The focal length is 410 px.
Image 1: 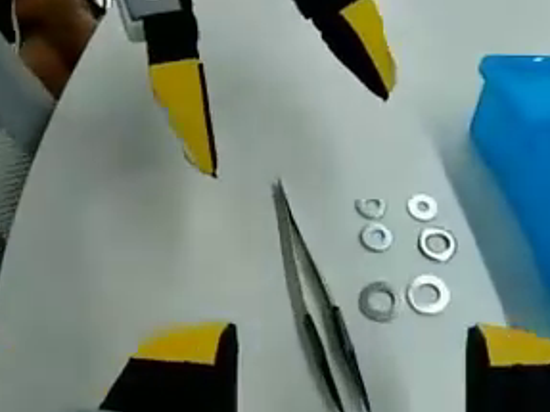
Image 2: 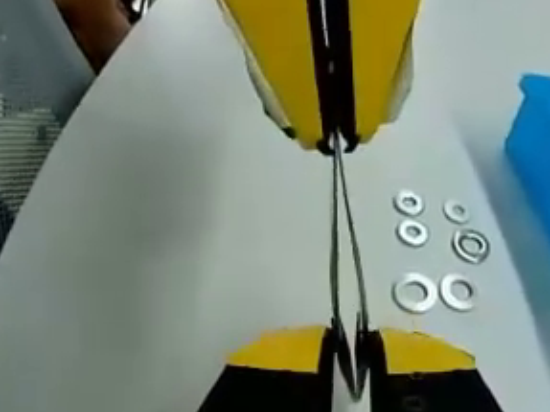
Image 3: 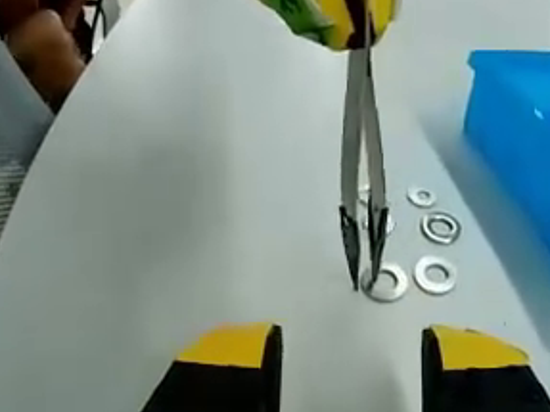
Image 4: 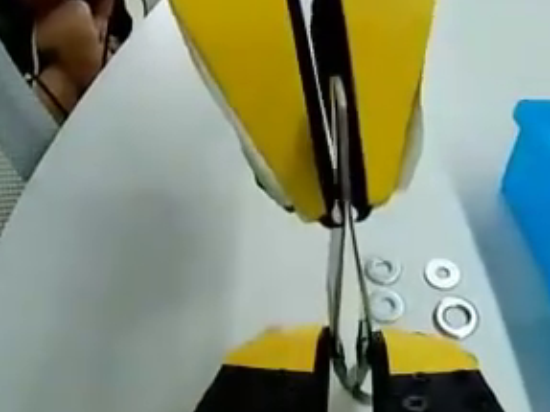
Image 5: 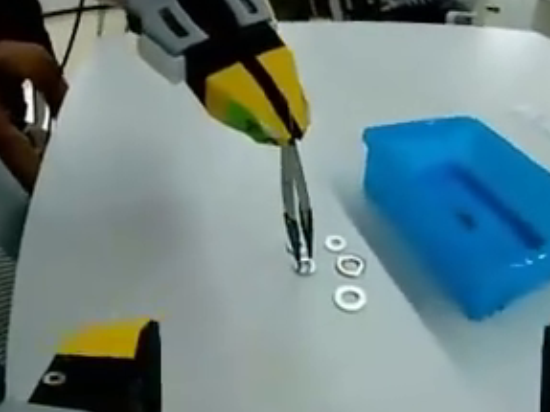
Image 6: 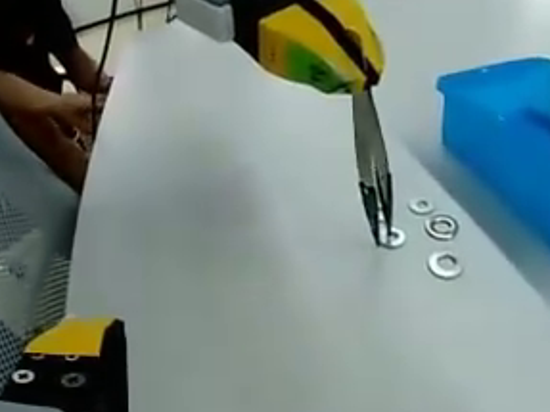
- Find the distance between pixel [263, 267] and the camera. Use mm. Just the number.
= 227
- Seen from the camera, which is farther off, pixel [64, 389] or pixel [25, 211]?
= pixel [25, 211]
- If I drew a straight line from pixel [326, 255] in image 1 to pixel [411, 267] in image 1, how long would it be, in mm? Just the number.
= 40
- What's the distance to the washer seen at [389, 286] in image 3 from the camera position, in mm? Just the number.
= 163
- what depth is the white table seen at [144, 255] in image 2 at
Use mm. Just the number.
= 176
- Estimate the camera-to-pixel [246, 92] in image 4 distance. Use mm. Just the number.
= 62
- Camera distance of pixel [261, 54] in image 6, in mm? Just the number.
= 167
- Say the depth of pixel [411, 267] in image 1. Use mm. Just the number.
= 180
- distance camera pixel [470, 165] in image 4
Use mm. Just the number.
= 213
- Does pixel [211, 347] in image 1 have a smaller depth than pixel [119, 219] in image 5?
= yes
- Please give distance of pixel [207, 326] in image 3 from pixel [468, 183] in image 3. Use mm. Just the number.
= 152
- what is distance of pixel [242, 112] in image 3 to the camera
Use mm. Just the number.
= 260
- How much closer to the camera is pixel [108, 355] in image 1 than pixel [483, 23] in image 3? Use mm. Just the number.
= 214
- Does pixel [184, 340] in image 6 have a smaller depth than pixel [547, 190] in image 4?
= no
